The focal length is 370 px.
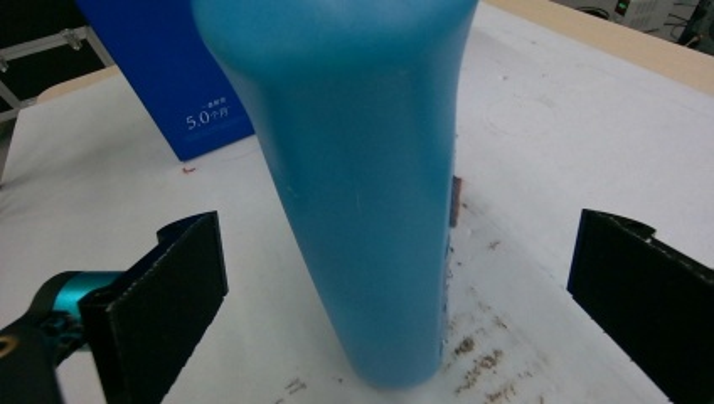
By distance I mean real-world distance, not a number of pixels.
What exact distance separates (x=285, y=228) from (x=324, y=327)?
0.236 ft

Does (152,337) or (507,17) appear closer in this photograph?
(152,337)

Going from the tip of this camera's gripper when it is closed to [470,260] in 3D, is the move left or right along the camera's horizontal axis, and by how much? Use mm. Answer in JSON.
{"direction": "right", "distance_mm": 53}

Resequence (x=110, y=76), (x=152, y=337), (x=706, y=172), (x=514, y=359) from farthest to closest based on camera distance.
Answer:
(x=110, y=76) > (x=706, y=172) > (x=514, y=359) > (x=152, y=337)

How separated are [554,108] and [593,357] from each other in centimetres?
18.5

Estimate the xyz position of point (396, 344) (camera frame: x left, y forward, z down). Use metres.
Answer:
(-0.013, 0.121, 0.047)

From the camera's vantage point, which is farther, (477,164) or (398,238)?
(477,164)

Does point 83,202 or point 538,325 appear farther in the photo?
point 83,202

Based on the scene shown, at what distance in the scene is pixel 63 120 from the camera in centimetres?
36.3

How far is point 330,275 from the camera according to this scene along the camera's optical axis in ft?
0.316

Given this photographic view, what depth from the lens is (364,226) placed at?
0.256 ft

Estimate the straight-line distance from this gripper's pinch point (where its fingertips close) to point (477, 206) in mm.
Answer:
128

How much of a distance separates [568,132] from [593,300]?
20.4 centimetres

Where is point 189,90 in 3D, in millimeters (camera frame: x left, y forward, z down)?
(117, 254, -78)

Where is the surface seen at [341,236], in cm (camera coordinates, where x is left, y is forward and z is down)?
(0.3, 8.2, 0.8)

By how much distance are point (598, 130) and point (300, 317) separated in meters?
0.234

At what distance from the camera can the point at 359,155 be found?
64 millimetres

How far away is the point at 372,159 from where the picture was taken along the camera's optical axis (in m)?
0.065

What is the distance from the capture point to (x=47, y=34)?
1613 mm

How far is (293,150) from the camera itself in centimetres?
6.6

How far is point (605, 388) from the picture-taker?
0.152 m

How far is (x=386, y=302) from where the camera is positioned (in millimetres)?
101

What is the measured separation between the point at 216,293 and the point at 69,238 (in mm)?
231

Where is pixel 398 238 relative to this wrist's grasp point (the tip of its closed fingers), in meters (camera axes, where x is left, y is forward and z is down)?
(0.000, -0.030, 0.002)

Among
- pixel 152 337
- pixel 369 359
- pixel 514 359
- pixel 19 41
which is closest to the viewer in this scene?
pixel 152 337

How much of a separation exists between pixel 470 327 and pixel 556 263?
0.060 m

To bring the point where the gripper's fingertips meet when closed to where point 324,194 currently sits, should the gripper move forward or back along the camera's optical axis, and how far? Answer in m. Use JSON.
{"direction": "back", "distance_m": 0.040}
